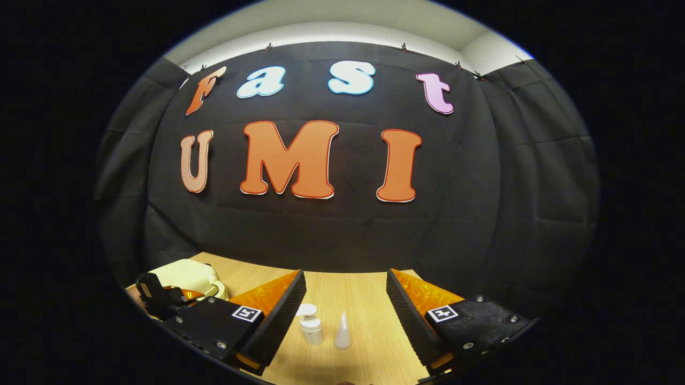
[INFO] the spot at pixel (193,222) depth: 60cm
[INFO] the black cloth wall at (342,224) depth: 64cm
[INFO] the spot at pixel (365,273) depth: 72cm
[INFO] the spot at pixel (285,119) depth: 52cm
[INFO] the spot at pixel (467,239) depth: 69cm
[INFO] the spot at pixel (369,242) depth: 67cm
